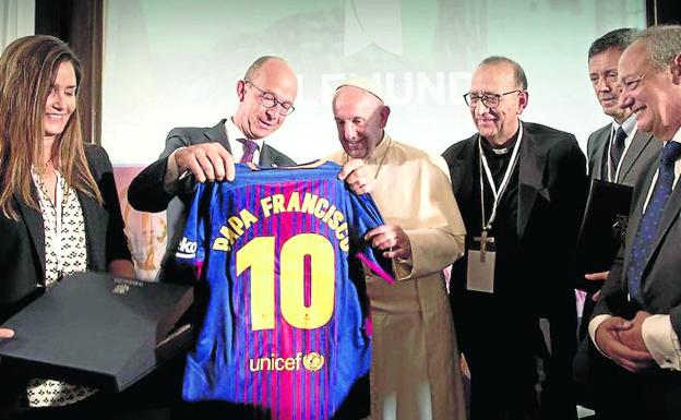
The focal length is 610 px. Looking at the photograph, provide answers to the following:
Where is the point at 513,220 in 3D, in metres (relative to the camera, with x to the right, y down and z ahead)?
(0.67, 0.04, 2.38)

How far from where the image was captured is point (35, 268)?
179cm

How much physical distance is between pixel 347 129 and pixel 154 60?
36.2 inches

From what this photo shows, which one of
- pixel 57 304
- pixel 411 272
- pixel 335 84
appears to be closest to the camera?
pixel 57 304

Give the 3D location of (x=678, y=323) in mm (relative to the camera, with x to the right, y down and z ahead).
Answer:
(894, 300, 1616)

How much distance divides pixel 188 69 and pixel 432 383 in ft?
5.32

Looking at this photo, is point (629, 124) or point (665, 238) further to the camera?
point (629, 124)

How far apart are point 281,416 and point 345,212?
0.65m

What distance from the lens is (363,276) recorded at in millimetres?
1930

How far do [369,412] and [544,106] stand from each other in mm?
1441

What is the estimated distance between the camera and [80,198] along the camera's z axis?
1916mm

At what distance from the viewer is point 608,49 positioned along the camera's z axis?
8.03 ft

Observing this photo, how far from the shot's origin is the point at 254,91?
2.44 m

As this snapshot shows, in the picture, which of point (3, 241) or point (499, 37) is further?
point (499, 37)

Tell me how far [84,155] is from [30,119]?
0.21 metres

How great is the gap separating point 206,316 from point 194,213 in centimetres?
31

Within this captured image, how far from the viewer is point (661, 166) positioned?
1.88 metres

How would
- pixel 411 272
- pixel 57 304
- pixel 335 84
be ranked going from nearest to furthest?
pixel 57 304
pixel 411 272
pixel 335 84

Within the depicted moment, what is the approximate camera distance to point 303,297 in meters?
1.88

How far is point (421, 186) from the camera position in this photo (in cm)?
236

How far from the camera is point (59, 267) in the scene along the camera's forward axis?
1862 millimetres

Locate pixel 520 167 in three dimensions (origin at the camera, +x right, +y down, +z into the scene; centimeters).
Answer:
(70, -17, 238)

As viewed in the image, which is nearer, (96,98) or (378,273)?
(378,273)
